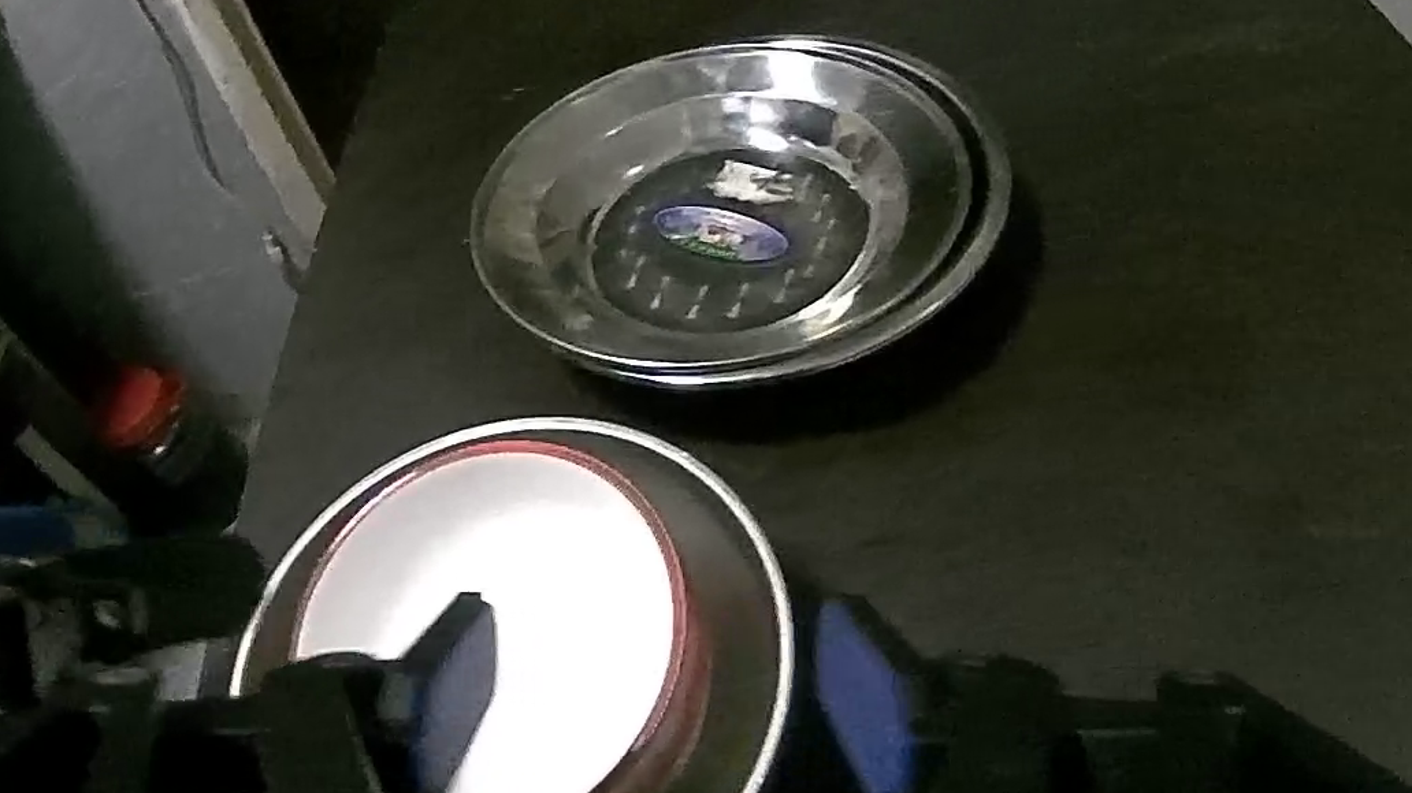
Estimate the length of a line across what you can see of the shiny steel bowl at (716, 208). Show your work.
Actual size: about 15.9 cm
Edge pixels: (471, 248), (972, 169)
Apparent size = sqrt((972 - 471)^2 + (248 - 169)^2) = 507 px
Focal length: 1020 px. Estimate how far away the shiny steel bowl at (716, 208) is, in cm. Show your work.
Distance from the camera = focal length * actual size / apparent size = 1020 * 15.9 / 507 = 32.0 cm
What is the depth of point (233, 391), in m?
1.385
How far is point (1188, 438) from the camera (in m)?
0.252
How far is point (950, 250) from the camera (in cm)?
27.7
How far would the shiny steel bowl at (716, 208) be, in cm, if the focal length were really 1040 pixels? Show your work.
Distance from the camera = focal length * actual size / apparent size = 1040 * 15.9 / 507 = 32.6 cm
